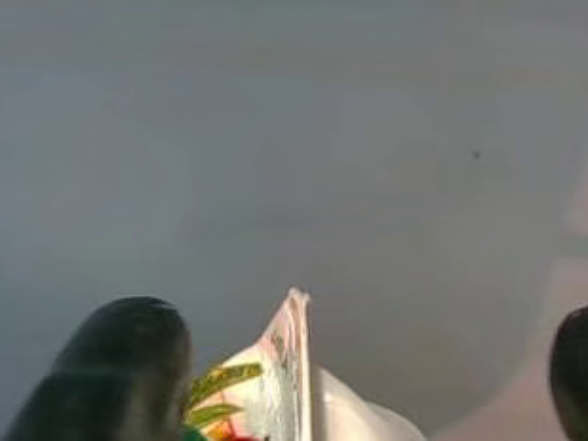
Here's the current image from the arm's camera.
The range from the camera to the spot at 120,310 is 97mm.
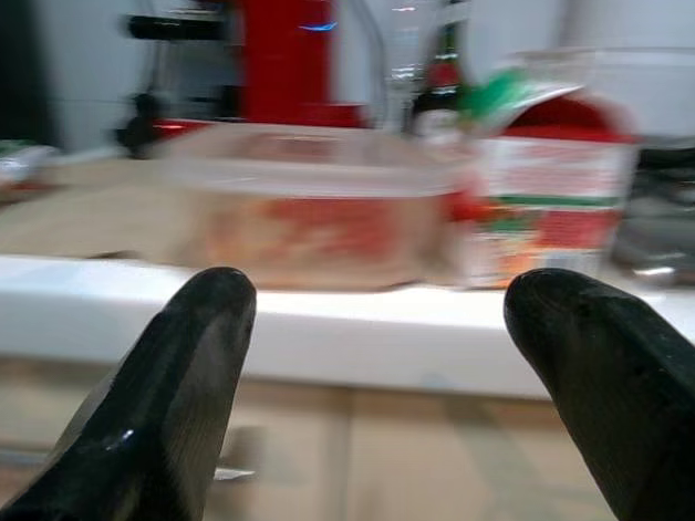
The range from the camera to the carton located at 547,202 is 195mm.
